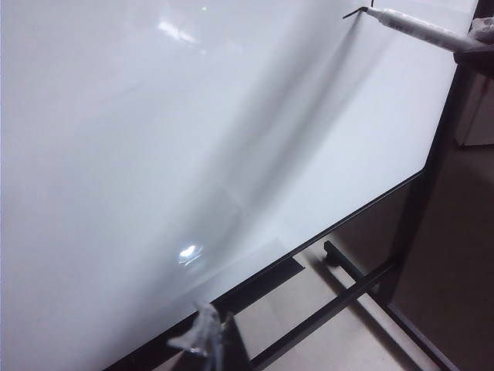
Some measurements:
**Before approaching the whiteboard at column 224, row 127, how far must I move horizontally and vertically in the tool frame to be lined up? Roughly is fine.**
2 centimeters left and 4 centimeters down.

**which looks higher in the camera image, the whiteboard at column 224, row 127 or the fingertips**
The whiteboard at column 224, row 127.

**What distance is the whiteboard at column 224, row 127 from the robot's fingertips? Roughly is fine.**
Roughly 27 centimeters.

